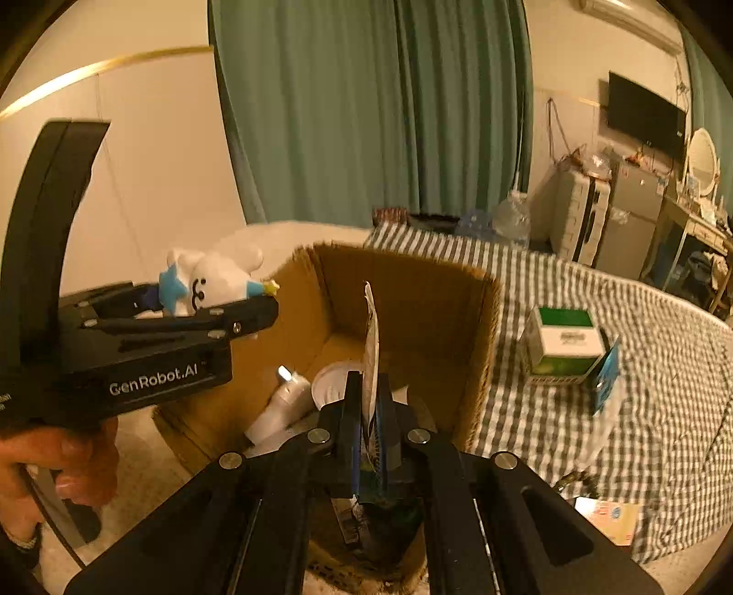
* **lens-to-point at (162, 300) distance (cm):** 14.0
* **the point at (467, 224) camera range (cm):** 155.7
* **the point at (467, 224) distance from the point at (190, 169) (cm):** 146.6
